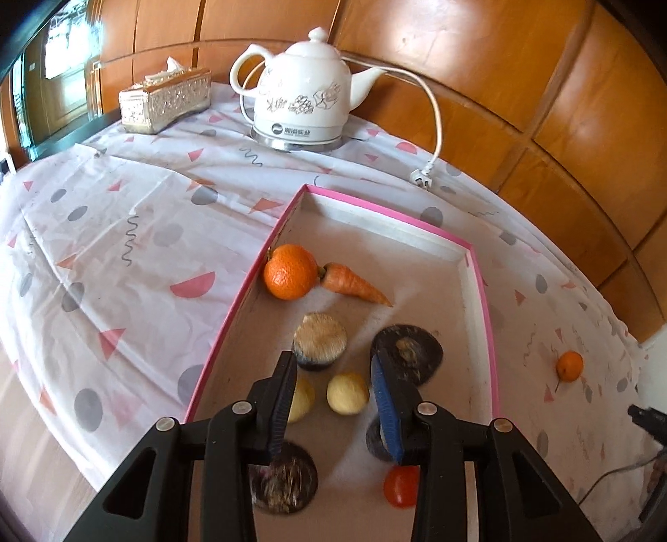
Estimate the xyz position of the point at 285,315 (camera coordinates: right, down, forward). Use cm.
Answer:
(-3.4, 3.1, 18.1)

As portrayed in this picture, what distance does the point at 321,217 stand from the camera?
0.257 metres

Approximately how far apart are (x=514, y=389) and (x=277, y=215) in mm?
295

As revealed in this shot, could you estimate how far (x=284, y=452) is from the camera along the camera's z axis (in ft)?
0.342

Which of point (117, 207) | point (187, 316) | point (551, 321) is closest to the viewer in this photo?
point (187, 316)

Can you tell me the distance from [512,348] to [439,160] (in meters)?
0.332

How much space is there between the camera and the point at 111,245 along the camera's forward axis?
183 mm

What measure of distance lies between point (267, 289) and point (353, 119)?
1.276 feet

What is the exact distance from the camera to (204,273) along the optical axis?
0.191 m

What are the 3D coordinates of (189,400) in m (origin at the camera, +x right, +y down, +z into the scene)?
(-0.089, 0.078, 0.127)

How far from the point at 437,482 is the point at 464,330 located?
194mm

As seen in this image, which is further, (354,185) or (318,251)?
(354,185)

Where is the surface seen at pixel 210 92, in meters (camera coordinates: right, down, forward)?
(-0.258, -0.385, 0.408)

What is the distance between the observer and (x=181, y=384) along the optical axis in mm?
132

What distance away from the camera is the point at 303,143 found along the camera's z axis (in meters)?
0.350

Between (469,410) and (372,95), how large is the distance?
49.0 centimetres

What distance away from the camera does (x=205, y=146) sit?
313 millimetres

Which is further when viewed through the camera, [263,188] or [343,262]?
[263,188]

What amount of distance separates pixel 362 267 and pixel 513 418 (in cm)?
20.7

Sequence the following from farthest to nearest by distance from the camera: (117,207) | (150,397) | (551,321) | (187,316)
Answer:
(551,321) > (117,207) > (187,316) > (150,397)

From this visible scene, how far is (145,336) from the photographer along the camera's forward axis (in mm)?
144

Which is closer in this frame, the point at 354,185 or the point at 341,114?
the point at 354,185

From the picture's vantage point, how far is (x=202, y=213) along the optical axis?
0.233 m
